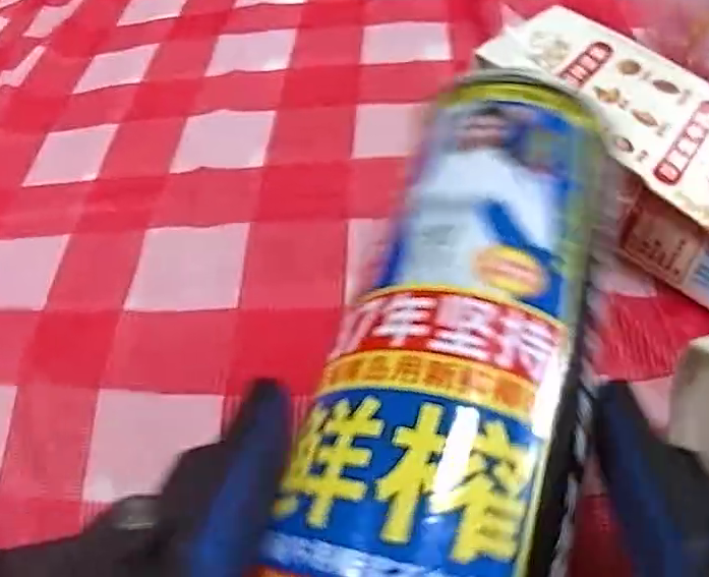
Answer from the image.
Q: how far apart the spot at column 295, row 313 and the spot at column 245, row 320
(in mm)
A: About 14 mm.
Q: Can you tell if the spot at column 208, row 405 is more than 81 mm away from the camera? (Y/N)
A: Y.
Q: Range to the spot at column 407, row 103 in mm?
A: About 214 mm.
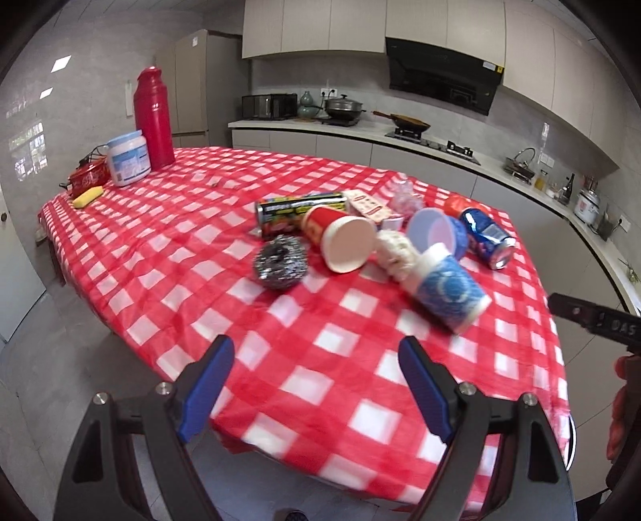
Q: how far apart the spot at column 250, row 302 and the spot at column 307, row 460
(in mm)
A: About 164 mm.
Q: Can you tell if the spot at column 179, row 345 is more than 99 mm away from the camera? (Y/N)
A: Y.
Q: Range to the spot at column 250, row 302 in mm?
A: About 250 mm.
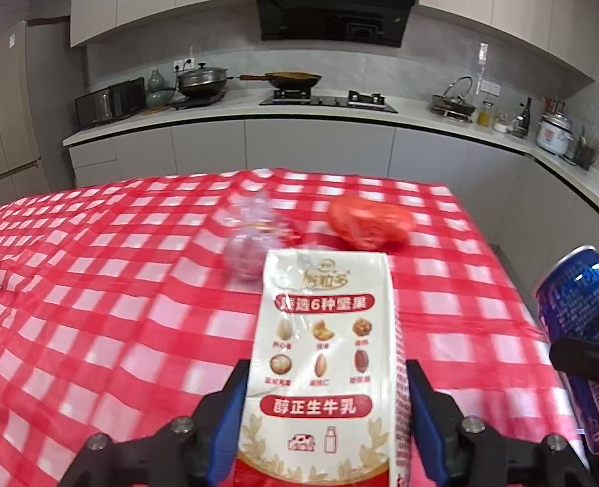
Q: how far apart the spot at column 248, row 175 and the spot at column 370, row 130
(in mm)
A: About 1164 mm.
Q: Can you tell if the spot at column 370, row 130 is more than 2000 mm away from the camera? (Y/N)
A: N.
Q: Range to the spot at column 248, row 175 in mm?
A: About 509 mm.
